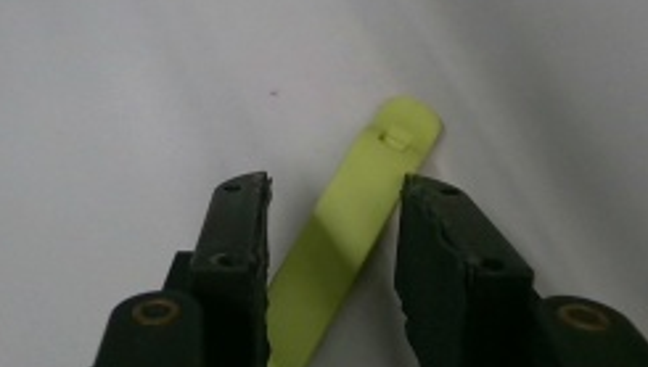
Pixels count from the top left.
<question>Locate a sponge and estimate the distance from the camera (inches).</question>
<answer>I can't find the sponge in this picture.</answer>
<question>How far does the camera sit from the spot at <260, 75>? [inches]</question>
<answer>5.0 inches</answer>
